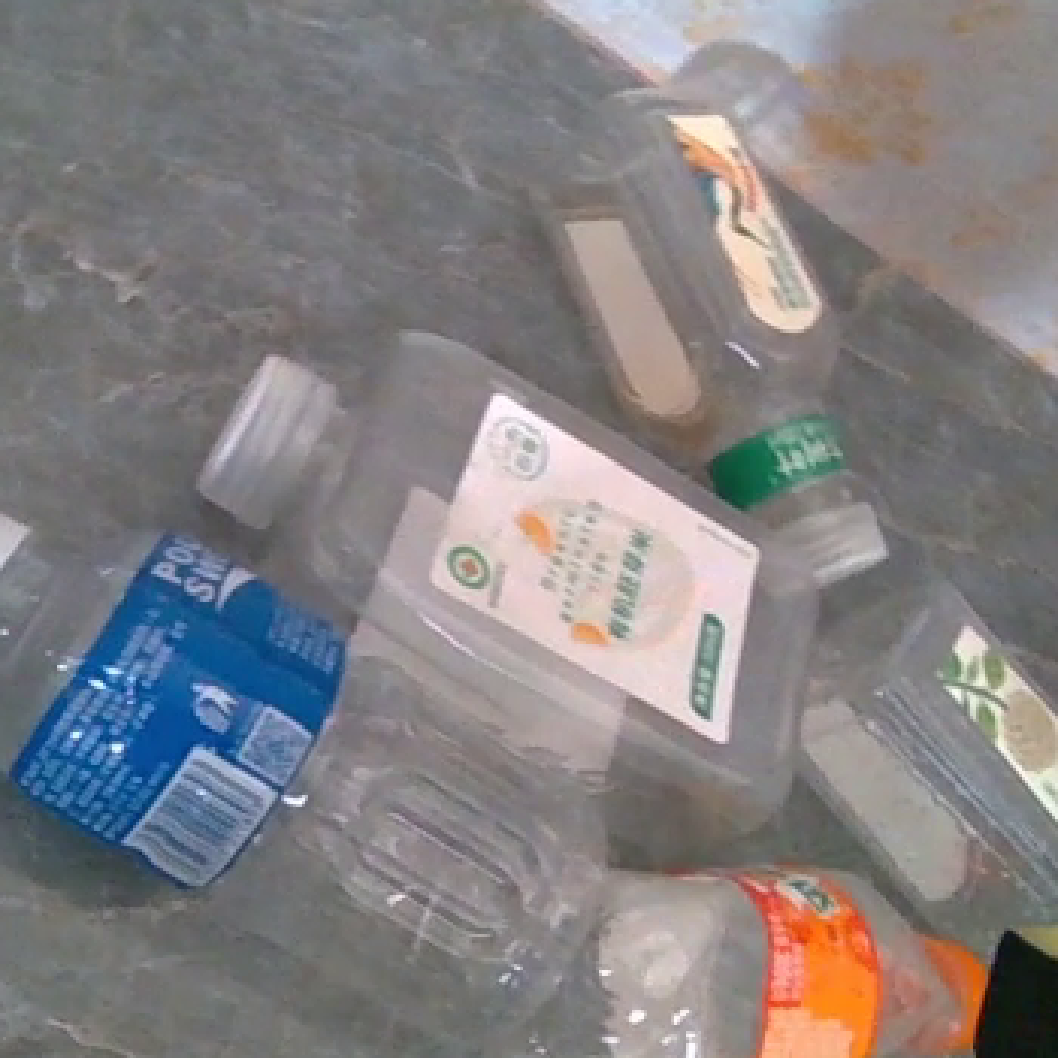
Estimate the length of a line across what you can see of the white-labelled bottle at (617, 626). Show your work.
Physical span ~ 14.1 cm
Opposite edges: (359, 406), (791, 774)
Span in pixels = sqrt((791 - 359)**2 + (774 - 406)**2) = 567 px
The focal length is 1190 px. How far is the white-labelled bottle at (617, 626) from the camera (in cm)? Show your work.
Depth = focal length * physical span / span in pixels = 1190 * 14.1 / 567 = 29.6 cm
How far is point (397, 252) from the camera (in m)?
0.38
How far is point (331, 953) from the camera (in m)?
0.25
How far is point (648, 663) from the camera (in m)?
0.29
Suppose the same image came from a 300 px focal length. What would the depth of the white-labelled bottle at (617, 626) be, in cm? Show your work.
Depth = focal length * physical span / span in pixels = 300 * 14.1 / 567 = 7.5 cm
